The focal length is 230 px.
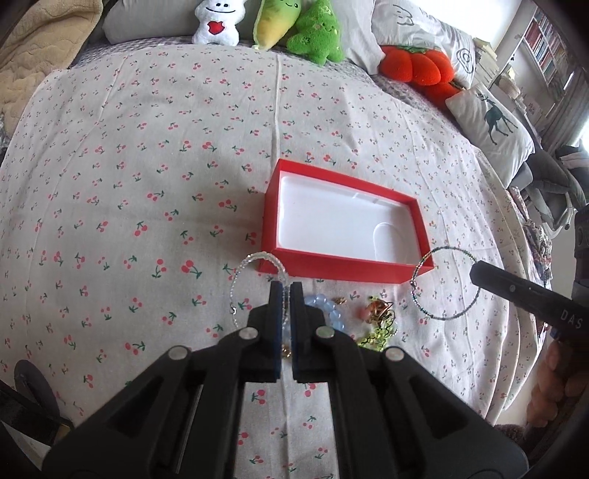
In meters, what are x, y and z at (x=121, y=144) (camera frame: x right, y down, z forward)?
(-0.204, -0.111, 0.214)

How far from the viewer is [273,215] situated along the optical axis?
0.182 metres

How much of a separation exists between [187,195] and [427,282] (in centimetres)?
30.3

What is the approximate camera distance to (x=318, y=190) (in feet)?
0.721

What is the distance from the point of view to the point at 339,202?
8.79 inches

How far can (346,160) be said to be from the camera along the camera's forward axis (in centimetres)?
29.5

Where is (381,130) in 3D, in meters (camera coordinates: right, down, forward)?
(0.181, -0.189, 0.364)

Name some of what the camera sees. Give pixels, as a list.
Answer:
- clear bracelet [254,283]

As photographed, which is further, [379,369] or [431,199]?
[431,199]

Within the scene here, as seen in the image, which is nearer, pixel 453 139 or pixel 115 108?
pixel 115 108

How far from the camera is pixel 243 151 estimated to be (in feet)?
0.836

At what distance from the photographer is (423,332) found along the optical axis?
0.215 meters

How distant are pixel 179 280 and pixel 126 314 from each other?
58mm

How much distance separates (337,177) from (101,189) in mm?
255

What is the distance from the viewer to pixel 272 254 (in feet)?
0.544

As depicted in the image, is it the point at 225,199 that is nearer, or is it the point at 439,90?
the point at 225,199

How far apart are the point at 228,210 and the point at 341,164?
0.165 m

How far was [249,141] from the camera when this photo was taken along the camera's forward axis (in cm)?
26.5
